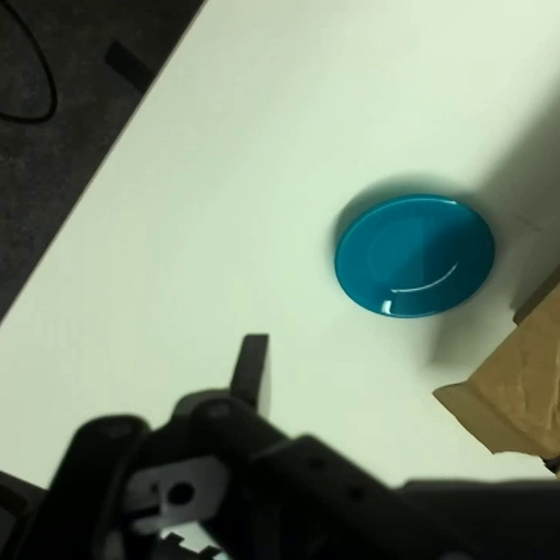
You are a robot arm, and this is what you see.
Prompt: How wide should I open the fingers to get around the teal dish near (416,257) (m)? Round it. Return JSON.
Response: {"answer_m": 0.10}

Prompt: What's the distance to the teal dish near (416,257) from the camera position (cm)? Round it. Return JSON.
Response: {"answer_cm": 37}

